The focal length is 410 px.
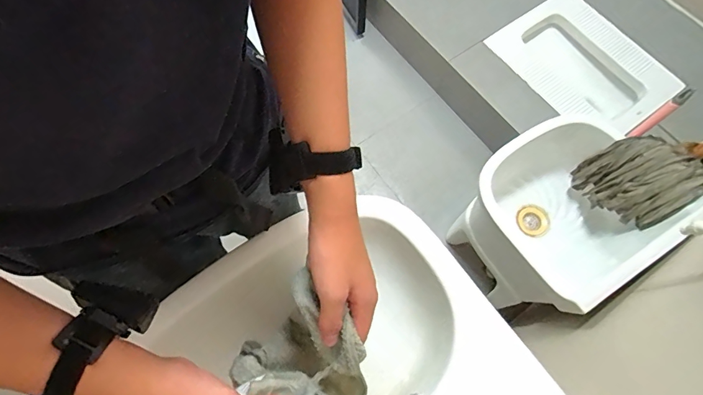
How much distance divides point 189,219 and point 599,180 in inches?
40.13

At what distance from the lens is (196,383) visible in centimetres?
35.1

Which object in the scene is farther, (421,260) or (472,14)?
(472,14)

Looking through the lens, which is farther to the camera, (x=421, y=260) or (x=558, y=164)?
(x=558, y=164)

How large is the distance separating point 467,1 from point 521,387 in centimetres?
166.8

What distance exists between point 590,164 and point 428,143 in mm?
642

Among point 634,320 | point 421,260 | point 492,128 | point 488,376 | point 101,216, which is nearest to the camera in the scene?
point 101,216

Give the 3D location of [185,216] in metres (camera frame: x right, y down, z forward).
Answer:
(-0.185, 0.021, 0.462)

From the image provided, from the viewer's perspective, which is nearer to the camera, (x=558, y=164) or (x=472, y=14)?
(x=558, y=164)

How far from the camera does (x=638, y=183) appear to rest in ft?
3.192

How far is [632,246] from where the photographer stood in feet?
3.417

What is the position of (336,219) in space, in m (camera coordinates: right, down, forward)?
(-0.015, 0.020, 0.391)

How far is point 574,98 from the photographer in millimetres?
1471

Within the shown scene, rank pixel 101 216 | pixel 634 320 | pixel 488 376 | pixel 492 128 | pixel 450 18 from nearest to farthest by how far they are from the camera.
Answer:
pixel 101 216 < pixel 488 376 < pixel 634 320 < pixel 492 128 < pixel 450 18

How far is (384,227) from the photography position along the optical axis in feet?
2.137

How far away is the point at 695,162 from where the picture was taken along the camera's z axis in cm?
95.4

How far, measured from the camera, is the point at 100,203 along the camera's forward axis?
0.344m

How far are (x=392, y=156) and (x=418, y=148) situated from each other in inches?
4.55

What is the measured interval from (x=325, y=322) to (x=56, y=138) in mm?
269

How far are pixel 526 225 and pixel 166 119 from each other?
107.9 centimetres

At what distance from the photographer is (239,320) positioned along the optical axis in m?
0.636

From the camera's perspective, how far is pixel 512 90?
55.25 inches

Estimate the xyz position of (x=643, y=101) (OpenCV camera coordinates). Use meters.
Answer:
(1.031, -0.342, 1.464)
